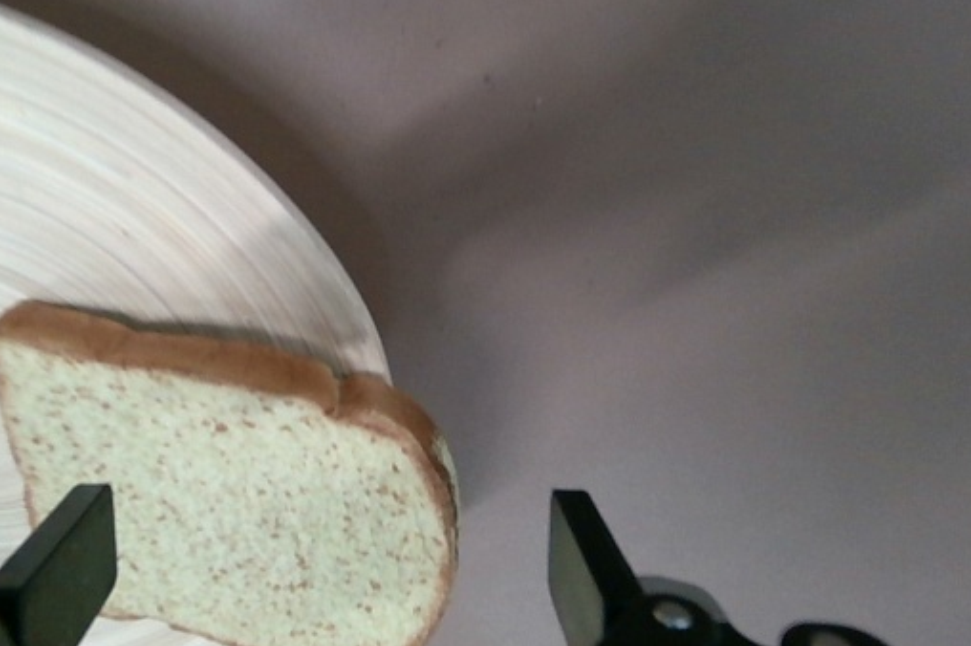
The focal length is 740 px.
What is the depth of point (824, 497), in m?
0.274
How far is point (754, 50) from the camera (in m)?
0.207
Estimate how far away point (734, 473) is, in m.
0.269
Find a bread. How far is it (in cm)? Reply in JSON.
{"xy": [287, 505], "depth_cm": 21.0}
